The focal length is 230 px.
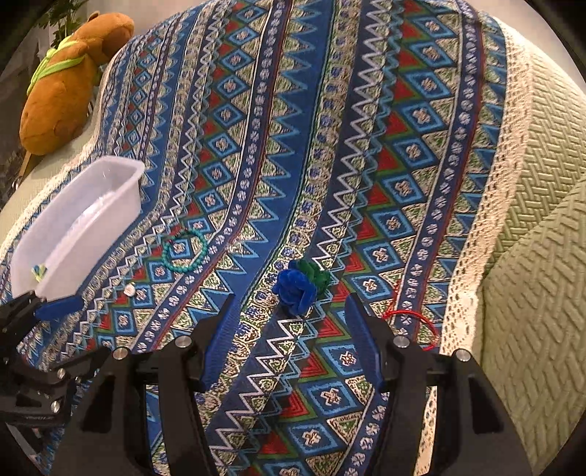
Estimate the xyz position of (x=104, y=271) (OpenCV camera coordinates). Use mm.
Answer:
(-242, 36, 214)

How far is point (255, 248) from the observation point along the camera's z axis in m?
0.233

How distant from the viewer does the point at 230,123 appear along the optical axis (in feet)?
0.744

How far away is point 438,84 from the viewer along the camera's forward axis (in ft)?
0.430

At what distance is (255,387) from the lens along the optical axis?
0.477 feet

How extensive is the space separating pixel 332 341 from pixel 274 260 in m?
0.098

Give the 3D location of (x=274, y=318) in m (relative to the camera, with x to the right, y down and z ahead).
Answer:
(-0.014, 0.065, 0.185)

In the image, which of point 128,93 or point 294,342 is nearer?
point 294,342

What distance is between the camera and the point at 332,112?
185mm

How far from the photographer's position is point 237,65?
0.190m

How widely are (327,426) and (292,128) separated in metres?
0.268

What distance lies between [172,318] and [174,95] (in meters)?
0.288

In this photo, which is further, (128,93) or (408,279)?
(128,93)

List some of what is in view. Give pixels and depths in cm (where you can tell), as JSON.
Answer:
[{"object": "green sofa cover", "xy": [530, 219]}, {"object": "turquoise bracelet", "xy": [184, 251]}, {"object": "pendant", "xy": [129, 290], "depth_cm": 19.8}, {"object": "blue flower", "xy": [296, 289], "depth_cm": 16.2}, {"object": "patterned cloth", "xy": [329, 146], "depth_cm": 20.2}, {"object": "brown plush toy", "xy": [69, 84]}]

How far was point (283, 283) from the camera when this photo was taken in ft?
0.539

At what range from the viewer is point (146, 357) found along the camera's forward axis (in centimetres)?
6.6

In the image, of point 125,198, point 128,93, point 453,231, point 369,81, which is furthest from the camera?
point 128,93

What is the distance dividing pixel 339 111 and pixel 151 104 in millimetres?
292
